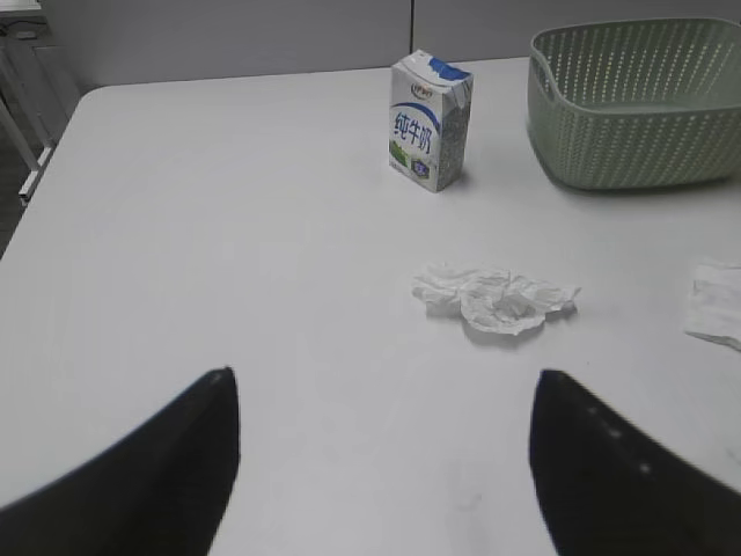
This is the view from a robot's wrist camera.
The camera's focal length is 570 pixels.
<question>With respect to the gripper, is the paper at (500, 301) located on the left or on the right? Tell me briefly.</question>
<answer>For the paper at (500, 301), it's right.</answer>
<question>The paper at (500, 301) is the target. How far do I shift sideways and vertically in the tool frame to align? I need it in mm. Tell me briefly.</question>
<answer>Move 90 mm right and 104 mm down.</answer>
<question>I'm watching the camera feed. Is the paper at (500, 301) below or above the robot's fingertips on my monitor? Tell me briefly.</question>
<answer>The paper at (500, 301) appears above the robot's fingertips in the photo.</answer>
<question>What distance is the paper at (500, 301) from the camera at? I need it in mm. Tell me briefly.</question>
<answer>I'd estimate 423 mm.</answer>
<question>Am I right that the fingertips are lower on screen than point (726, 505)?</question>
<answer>No.</answer>
